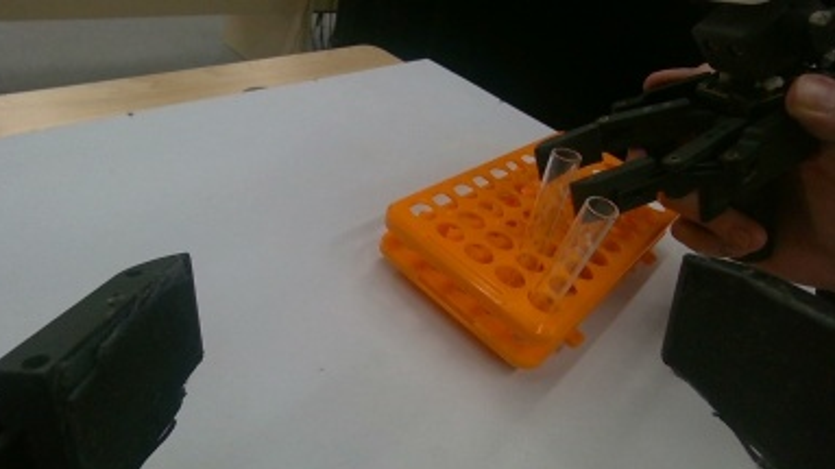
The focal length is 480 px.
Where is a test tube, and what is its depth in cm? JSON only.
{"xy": [598, 212], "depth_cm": 21.8}
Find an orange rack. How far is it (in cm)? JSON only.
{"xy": [456, 223], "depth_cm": 29.3}
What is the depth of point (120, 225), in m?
0.30
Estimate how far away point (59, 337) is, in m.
0.06
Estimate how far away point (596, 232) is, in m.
0.21
